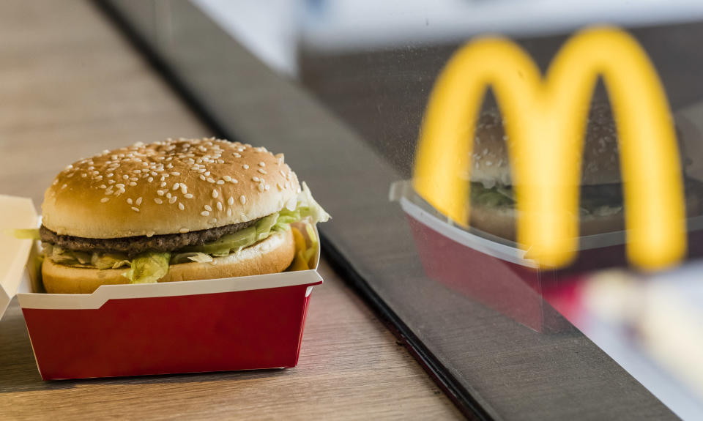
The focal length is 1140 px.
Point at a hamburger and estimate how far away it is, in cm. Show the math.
Pixel: (174, 217)
Edge pixels: (40, 228), (321, 208)
Apparent size = √((321 - 40)² + (228 - 208)²) = 282 px
True size ≈ 11.2 cm
Distance from the camera = focal length · true size / apparent size = 1140 · 11.2 / 282 = 45.3 cm
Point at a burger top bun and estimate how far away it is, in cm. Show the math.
Pixel: (167, 188)
Edge pixels: (42, 206), (296, 177)
Apparent size = √((296 - 42)² + (206 - 177)²) = 256 px
True size ≈ 10.1 cm
Distance from the camera = focal length · true size / apparent size = 1140 · 10.1 / 256 = 45.0 cm
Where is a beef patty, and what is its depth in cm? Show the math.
Pixel: (142, 240)
Edge pixels: (43, 240), (256, 220)
Apparent size = √((256 - 43)² + (240 - 220)²) = 214 px
True size ≈ 8.4 cm
Distance from the camera = focal length · true size / apparent size = 1140 · 8.4 / 214 = 44.7 cm
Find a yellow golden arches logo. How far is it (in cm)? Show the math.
Pixel: (558, 141)
Edge pixels: (430, 95), (681, 185)
Apparent size = √((681 - 430)² + (185 - 95)²) = 267 px
True size ≈ 9.7 cm
Distance from the camera = focal length · true size / apparent size = 1140 · 9.7 / 267 = 41.4 cm
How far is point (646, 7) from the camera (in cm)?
35.1
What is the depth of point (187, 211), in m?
0.440
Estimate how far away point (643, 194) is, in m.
0.385
